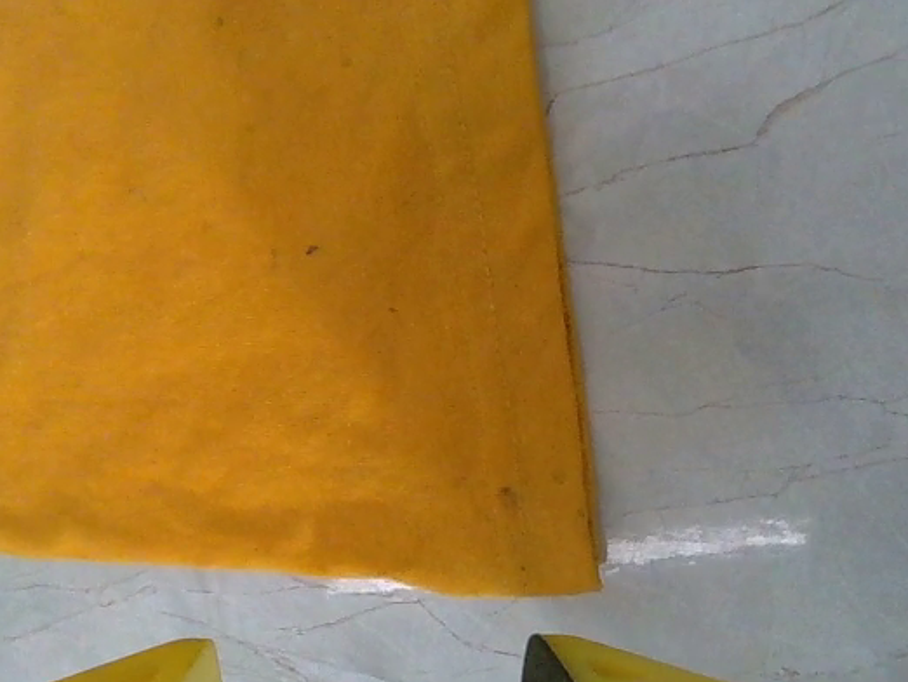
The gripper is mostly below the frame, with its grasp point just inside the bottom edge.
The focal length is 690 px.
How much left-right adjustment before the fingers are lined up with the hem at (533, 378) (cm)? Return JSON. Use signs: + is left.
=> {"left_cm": -3.3}
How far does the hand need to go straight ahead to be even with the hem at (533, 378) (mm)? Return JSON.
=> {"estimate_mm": 59}
